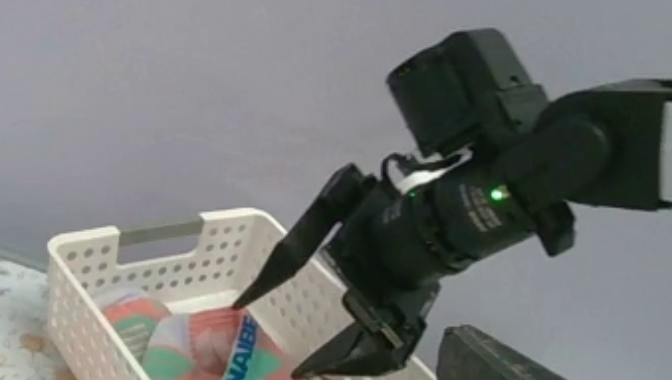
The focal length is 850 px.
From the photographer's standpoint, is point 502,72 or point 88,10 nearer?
point 502,72

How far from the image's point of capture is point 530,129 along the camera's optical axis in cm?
46.2

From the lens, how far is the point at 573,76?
2.237 feet

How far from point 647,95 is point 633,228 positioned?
341 mm

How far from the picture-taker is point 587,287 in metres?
0.763

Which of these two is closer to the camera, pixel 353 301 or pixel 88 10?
pixel 353 301

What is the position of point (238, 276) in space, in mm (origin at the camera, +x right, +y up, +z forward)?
(-89, -78, 762)

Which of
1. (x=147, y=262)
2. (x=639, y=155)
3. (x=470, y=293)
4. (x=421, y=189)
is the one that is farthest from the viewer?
(x=470, y=293)

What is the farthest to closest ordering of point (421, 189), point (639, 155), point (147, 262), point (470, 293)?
1. point (470, 293)
2. point (147, 262)
3. point (421, 189)
4. point (639, 155)

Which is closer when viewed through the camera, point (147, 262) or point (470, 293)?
point (147, 262)

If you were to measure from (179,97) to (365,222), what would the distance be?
25.5 centimetres

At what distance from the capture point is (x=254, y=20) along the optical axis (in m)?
0.677

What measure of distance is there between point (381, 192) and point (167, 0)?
264 millimetres

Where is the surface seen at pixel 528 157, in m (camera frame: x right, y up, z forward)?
(0.096, 0.016, 0.455)

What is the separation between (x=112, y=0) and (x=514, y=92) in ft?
1.152

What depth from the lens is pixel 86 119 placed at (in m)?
0.722

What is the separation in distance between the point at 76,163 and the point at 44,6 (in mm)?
141

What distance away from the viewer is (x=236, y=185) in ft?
2.429

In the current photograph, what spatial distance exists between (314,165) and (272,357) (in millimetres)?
175

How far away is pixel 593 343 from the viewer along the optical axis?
0.787 metres

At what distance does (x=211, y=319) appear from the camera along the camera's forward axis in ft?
2.139

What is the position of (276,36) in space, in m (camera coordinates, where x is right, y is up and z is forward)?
(-0.049, 0.121, 0.682)

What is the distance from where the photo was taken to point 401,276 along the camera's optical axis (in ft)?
1.686
